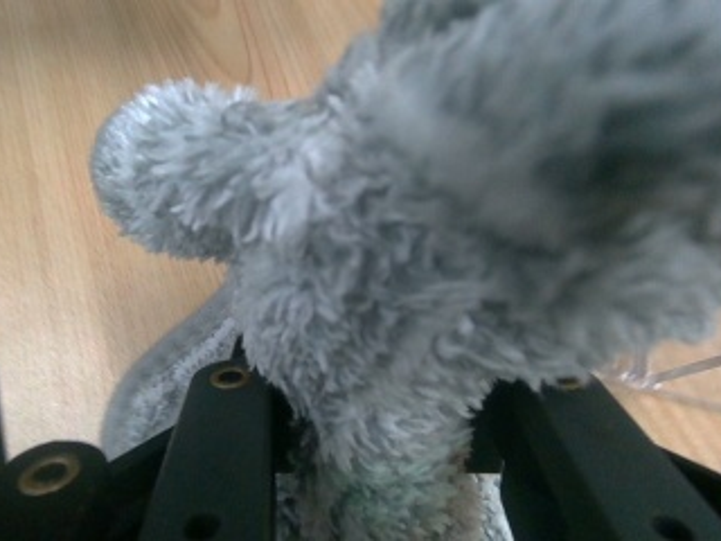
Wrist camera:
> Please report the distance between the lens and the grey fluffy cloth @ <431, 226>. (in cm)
around 6.1 centimetres
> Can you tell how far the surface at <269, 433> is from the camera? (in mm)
around 61 millimetres
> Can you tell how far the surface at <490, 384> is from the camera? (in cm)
around 7.0 centimetres
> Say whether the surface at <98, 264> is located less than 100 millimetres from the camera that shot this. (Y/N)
N
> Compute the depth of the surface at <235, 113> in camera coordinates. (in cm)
around 7.2 centimetres
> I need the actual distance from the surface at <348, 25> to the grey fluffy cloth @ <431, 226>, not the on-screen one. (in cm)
around 16.3 centimetres
